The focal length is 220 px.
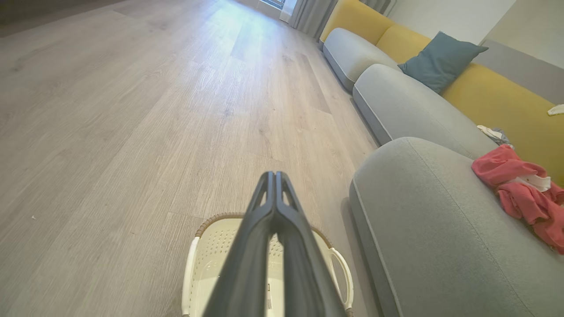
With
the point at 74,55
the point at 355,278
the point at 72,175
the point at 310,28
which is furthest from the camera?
the point at 310,28

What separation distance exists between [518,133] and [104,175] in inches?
72.73

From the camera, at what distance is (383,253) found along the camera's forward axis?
21.25 inches

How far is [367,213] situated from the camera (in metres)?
0.64

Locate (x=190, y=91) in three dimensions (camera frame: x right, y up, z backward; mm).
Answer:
(-398, 267, -958)

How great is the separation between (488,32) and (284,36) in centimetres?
192.3

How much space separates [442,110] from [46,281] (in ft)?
5.17

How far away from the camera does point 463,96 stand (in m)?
1.46

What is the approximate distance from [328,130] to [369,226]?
69.1cm

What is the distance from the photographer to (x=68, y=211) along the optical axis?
0.45 meters

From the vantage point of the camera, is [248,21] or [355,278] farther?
[248,21]

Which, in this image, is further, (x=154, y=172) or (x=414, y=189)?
(x=154, y=172)

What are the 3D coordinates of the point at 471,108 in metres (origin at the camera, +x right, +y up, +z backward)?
(1.267, 0.289, -1.392)

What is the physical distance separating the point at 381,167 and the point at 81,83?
1046mm

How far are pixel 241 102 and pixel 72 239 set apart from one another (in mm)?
806

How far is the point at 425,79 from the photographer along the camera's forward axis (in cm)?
163.7

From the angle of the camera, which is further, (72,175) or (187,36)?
(187,36)

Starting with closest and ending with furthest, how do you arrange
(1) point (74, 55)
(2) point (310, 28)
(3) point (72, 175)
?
1. (3) point (72, 175)
2. (1) point (74, 55)
3. (2) point (310, 28)

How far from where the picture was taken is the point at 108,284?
39.5 cm

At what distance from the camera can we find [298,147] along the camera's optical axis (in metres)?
0.98

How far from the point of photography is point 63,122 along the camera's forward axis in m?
0.60

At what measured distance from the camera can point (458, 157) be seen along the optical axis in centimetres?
59.5

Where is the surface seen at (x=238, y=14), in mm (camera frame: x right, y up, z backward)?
(-480, 1569, -2439)
